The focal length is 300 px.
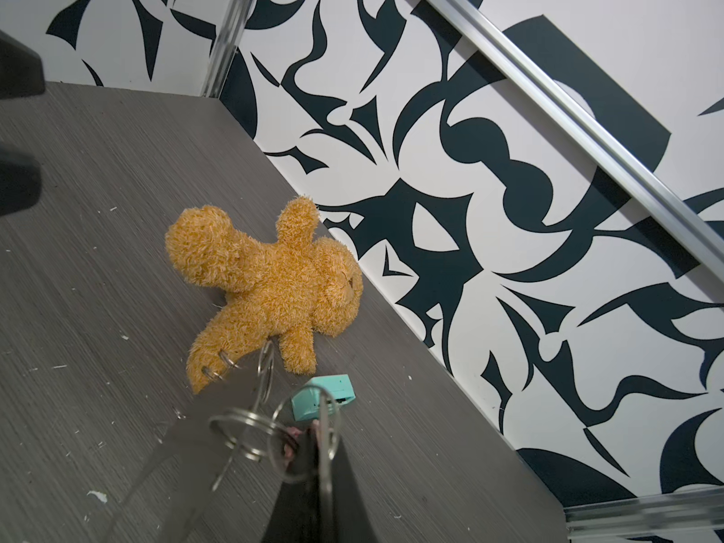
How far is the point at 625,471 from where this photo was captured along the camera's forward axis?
631mm

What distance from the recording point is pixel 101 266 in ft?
1.042

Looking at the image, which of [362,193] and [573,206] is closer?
[573,206]

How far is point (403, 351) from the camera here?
607 millimetres

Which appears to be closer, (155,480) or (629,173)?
(155,480)

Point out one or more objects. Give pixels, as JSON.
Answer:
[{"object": "keyring", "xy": [249, 435]}]

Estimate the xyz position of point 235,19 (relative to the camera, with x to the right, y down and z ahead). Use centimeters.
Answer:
(-27.6, -51.5, 63.4)

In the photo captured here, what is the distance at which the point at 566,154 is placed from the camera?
1.711 ft

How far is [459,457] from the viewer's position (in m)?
0.544

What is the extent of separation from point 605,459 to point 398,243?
0.539m

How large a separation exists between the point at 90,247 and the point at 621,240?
745 millimetres

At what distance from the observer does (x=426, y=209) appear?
2.059 ft

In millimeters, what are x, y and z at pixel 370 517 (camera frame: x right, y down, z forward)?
(9, 281, 374)

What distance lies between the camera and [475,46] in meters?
0.519

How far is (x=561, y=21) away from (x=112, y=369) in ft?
2.295

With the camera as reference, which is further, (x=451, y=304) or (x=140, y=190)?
(x=451, y=304)

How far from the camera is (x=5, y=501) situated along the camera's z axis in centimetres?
18.6

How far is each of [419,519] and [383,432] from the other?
0.106 m
